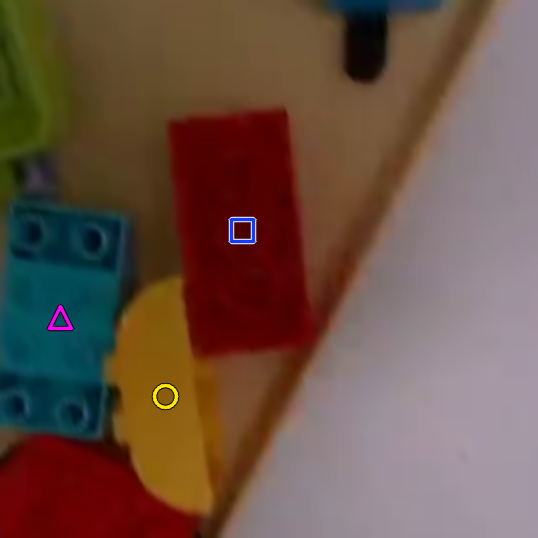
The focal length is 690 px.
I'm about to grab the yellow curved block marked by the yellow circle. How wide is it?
Roughly 2.2 centimeters.
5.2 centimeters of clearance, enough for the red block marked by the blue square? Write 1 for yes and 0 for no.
1
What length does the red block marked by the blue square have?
Estimated 6.4 centimeters.
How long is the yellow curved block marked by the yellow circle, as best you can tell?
around 6.0 centimeters
